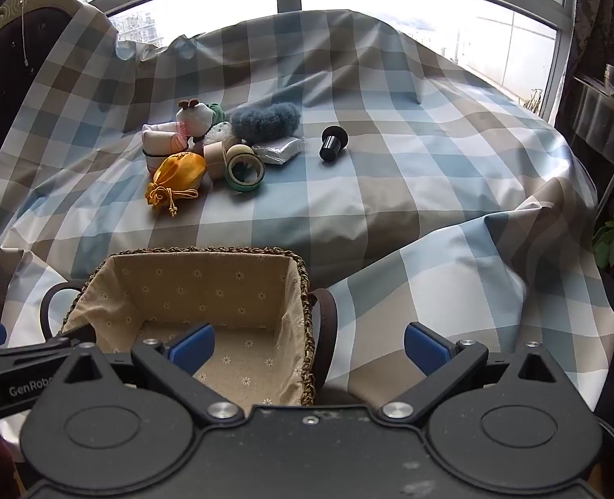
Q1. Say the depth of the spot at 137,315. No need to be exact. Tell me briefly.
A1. Around 0.32m.

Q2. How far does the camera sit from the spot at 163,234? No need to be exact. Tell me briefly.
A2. About 0.33m from the camera.

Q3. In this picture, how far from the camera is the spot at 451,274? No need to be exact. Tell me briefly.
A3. Roughly 0.22m from the viewpoint.

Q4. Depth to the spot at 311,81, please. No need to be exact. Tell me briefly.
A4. Roughly 0.53m.

